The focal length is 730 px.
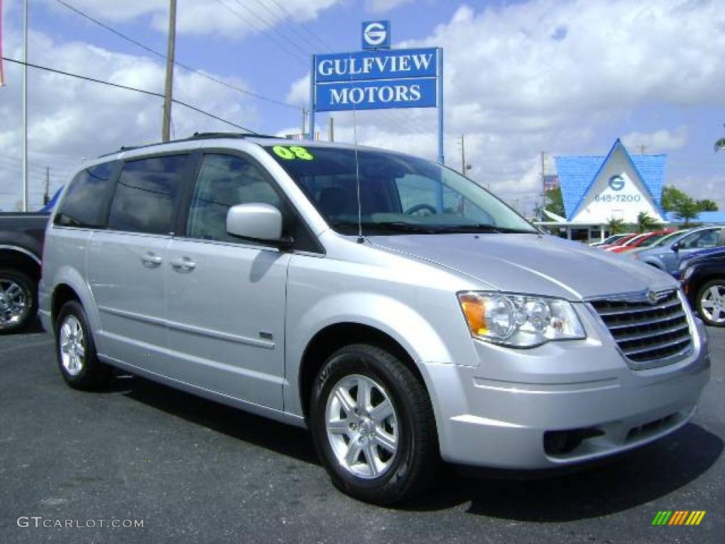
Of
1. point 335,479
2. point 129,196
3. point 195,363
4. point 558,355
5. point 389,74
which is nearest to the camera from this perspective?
point 558,355

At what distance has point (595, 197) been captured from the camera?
46.5 m

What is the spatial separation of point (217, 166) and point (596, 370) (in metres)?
2.68

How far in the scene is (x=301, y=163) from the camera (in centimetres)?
427

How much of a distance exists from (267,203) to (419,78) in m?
15.8

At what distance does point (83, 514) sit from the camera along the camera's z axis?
11.3 ft

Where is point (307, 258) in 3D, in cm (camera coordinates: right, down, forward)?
(-29, -7, 379)

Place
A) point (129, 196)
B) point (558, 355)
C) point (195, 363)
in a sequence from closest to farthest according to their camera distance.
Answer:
point (558, 355), point (195, 363), point (129, 196)

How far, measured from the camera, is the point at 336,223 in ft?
12.6

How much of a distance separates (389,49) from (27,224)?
12489 millimetres

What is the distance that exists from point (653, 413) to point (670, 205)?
83.7m

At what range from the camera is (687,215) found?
157 ft

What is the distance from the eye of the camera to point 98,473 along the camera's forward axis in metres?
3.98

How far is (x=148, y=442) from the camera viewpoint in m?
4.54

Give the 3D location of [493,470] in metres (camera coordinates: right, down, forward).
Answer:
(0.57, 0.86, 3.13)

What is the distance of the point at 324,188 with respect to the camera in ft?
13.5

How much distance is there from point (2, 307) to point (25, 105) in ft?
70.7

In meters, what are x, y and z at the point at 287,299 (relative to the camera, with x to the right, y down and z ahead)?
(-0.40, 0.15, 3.81)

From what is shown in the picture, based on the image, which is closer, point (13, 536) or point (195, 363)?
point (13, 536)

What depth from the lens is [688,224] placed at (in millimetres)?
47781

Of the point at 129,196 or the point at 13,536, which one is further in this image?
the point at 129,196

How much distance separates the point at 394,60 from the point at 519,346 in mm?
17208

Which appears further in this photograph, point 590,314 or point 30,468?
point 30,468
